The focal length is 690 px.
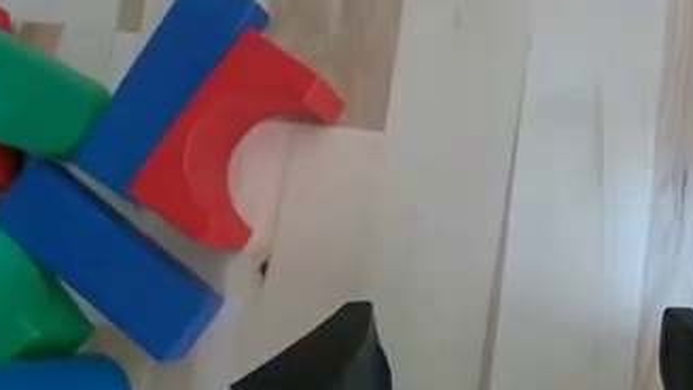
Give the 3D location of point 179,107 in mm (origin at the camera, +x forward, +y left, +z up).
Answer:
(229, 51, 27)

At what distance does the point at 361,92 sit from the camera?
233 mm

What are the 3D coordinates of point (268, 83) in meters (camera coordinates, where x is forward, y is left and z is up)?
(0.209, 0.022, 0.032)

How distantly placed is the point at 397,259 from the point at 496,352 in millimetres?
43

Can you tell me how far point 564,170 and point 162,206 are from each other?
0.400ft

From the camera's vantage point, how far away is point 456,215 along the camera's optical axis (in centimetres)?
21.9

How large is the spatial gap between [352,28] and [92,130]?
0.089m

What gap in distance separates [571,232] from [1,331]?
0.566ft

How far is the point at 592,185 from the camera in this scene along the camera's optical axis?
21.0 cm

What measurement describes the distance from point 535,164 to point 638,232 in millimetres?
39

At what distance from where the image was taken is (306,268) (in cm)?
22.8

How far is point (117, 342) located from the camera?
24.0 centimetres

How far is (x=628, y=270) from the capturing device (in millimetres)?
204

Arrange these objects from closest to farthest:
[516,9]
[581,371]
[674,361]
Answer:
1. [674,361]
2. [581,371]
3. [516,9]

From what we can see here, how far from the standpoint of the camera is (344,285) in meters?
0.225

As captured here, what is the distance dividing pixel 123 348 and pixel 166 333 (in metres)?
0.028

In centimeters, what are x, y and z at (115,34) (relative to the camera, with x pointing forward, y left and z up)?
(25.6, 7.8, 5.5)

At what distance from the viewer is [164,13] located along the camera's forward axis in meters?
0.253

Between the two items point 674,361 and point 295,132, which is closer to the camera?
point 674,361

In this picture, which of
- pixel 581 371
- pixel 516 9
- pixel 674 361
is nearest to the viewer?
pixel 674 361

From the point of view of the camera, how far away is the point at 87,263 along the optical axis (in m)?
0.228

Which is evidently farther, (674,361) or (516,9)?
(516,9)

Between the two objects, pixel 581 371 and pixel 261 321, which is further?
pixel 261 321
